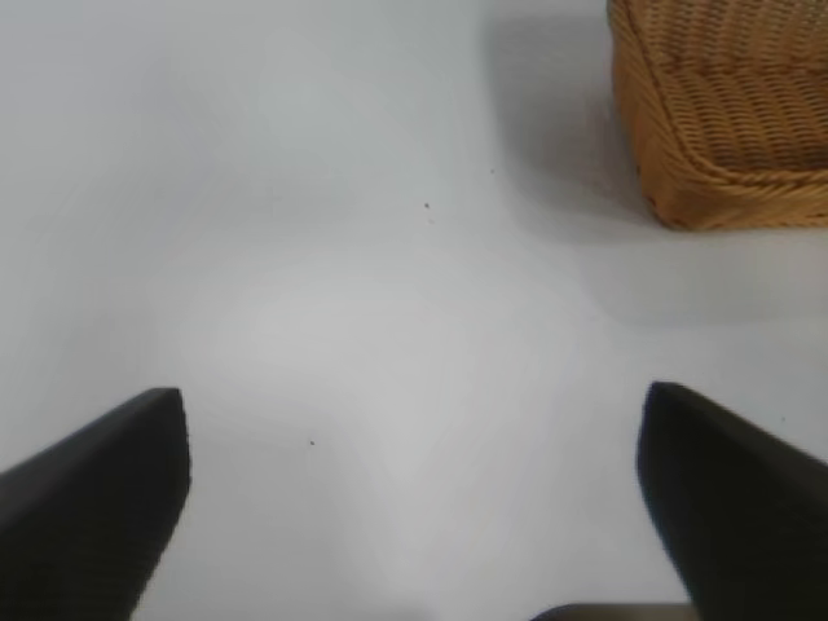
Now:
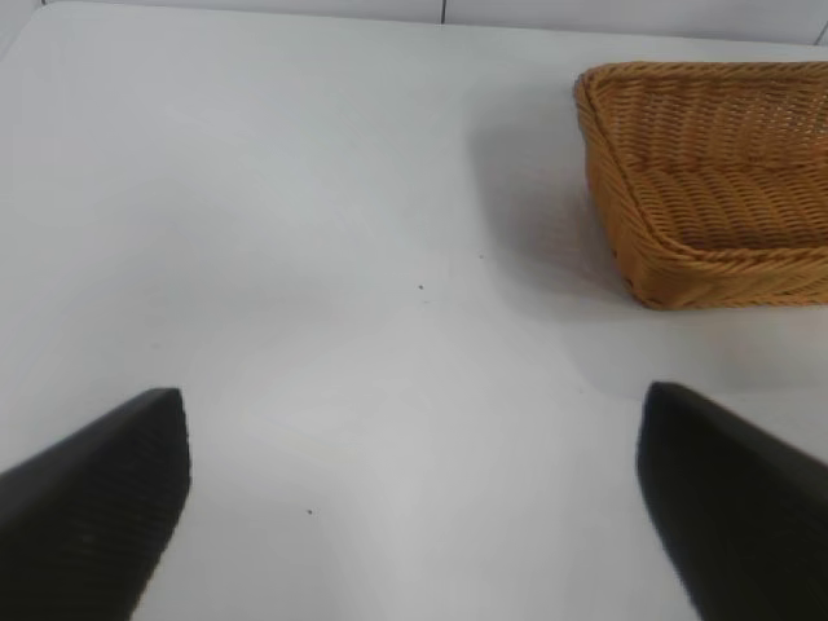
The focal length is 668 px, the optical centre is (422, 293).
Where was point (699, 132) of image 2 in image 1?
[740, 28]
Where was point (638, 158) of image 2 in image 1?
[670, 57]
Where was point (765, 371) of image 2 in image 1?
[789, 299]
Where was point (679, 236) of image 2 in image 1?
[712, 154]
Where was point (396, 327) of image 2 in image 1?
[400, 248]
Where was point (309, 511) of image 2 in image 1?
[310, 442]
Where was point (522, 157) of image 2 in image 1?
[540, 54]
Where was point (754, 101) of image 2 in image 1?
out of view
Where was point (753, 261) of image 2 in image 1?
[793, 185]
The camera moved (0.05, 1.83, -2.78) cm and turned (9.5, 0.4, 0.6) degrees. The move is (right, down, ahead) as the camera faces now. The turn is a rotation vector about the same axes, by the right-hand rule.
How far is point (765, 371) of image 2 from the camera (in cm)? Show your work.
In image 1: (789, 299)
Lens distortion: small
Without the rotation = (789, 299) rotated by (-9.5, -0.4, -0.6) degrees = (789, 407)
Disparity in y = 407 - 371 = 36 px
Pixels from centre = 407 - 293 = 114 px
Depth = (focal length · move down - pixels from centre · move ahead) / disparity = (668 · 1.83 - 114 · (-2.78)) / 36 = (1222.44 - (-316.92)) / 36 = 1539.36 / 36 = 42.8 cm
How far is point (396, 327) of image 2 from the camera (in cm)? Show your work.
In image 1: (400, 248)
Lens distortion: small
Without the rotation = (400, 248) rotated by (-9.5, -0.4, -0.6) degrees = (395, 359)
Disparity in y = 359 - 327 = 32 px
Pixels from centre = 359 - 293 = 66 px
Depth = (focal length · move down - pixels from centre · move ahead) / disparity = (668 · 1.83 - 66 · (-2.78)) / 32 = (1222.44 - (-183.48)) / 32 = 1405.92 / 32 = 43.9 cm
